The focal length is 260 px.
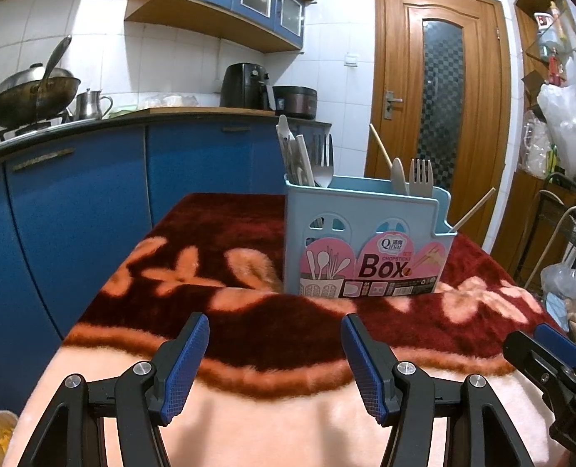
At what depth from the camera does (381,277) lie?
9.59 inches

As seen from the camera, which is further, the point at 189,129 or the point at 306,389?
the point at 189,129

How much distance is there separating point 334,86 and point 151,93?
1.081 metres

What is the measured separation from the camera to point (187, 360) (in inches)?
3.21

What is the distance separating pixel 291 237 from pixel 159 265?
170 millimetres

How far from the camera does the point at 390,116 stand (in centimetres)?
134.6

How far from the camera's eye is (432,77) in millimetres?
1128

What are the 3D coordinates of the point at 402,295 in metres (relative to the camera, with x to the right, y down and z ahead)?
(0.127, 0.067, 0.258)

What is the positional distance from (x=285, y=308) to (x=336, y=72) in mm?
1638

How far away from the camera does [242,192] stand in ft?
3.303

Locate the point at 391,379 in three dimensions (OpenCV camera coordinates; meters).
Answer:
(0.034, 0.046, 0.068)

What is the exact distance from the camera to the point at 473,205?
1245 millimetres

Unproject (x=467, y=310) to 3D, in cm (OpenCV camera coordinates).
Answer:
(20.3, 8.2, 22.9)

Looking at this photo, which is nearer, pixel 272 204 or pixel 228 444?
pixel 228 444

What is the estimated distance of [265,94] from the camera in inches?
44.98

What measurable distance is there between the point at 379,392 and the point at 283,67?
190.4cm

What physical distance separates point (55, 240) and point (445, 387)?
67.1 centimetres

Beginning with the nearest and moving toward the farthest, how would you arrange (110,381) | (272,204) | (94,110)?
(110,381) → (272,204) → (94,110)

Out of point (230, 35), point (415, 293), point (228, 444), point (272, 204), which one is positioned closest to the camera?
point (228, 444)

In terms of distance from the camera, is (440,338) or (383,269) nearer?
(440,338)

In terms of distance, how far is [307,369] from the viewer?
165 mm

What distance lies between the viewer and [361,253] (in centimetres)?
23.0

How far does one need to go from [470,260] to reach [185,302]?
0.408 metres
